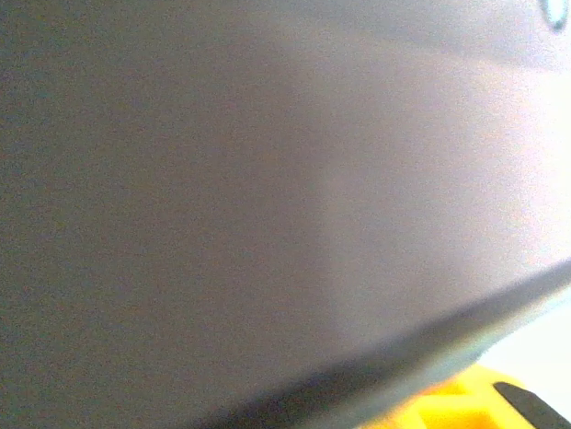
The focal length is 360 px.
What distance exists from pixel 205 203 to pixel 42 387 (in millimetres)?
54

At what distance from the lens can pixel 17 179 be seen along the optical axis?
0.249ft

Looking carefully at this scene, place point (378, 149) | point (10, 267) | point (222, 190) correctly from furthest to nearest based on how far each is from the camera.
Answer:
point (378, 149) → point (222, 190) → point (10, 267)

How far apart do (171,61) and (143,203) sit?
3.8cm

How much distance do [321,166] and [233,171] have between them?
0.104 feet

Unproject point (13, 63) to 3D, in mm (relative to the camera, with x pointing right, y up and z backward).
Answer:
(-60, 33, -79)

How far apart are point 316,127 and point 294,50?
0.082 ft

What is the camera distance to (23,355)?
2.99 inches

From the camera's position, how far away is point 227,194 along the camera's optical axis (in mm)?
101

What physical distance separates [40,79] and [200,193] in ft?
0.145

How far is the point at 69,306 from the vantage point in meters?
0.080

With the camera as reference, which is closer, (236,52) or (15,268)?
(15,268)

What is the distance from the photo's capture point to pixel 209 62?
9.9 centimetres

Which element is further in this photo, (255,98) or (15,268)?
(255,98)

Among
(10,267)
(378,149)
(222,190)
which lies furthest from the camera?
(378,149)

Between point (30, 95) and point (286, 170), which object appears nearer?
point (30, 95)

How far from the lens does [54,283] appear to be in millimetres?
79

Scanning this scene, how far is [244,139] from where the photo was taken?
0.104m

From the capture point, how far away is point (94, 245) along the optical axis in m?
0.083

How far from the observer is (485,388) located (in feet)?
0.201

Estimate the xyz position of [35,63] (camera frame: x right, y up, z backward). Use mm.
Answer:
(-57, 35, -82)

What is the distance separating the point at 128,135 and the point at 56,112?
0.015 metres

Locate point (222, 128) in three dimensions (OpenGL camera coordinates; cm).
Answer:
(-1.7, 2.4, -10.1)
